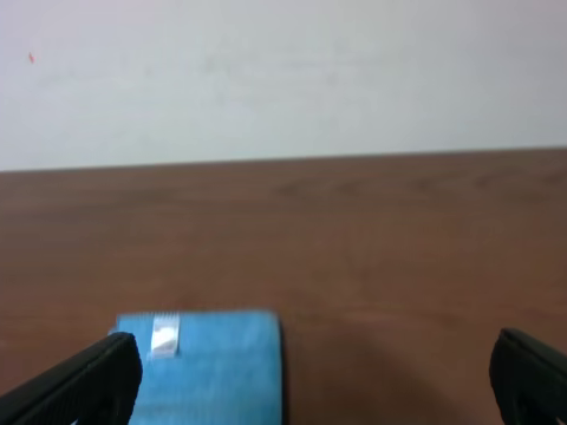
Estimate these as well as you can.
Question: how far away is point [538, 299] from point [134, 146]
Answer in meters. Roughly is fine. Just the number.
Answer: 0.62

Question: What is the distance between the camera and point [20, 391], in meters? Roughly is fine. Just the number.
Answer: 0.07

Question: distance camera point [272, 338]
Answer in meters. Roughly is fine. Just the number.
Answer: 0.32

Question: Tell me the distance from the camera to point [399, 305]. Answer in meters. Roughly is fine. Just the number.
Answer: 0.38

Question: Depth of point [158, 184] from the viewer, in meters? Roughly is fine. Just the number.
Answer: 0.61

Question: Estimate the distance from the camera to point [227, 351]. Answer in meters. Roughly is fine. Just the number.
Answer: 0.32

Question: what depth is point [538, 299] at
Answer in meters. Roughly is fine. Just the number.
Answer: 0.37

